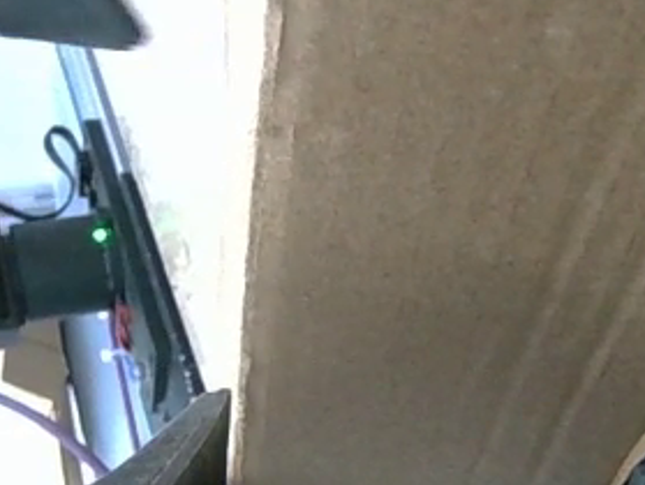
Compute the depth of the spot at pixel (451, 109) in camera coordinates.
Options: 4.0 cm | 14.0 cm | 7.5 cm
7.5 cm
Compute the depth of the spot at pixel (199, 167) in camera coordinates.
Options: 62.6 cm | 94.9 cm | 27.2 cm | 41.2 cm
41.2 cm
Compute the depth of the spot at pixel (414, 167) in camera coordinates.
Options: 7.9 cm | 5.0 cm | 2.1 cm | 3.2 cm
7.9 cm
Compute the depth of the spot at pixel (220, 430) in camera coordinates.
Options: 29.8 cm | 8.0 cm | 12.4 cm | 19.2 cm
12.4 cm
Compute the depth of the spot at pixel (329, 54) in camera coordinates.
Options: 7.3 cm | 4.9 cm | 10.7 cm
7.3 cm
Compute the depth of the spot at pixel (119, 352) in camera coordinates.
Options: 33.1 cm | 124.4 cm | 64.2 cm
64.2 cm
